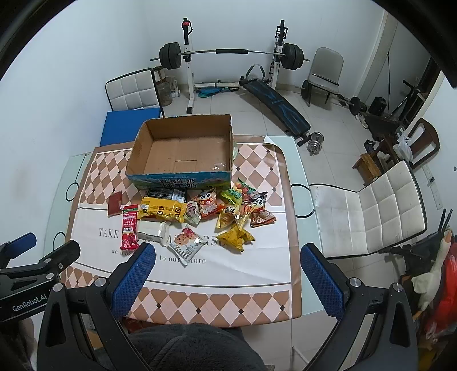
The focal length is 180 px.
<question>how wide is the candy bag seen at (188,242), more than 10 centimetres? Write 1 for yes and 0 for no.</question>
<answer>0</answer>
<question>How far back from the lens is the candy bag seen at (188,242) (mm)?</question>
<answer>About 441 millimetres.</answer>
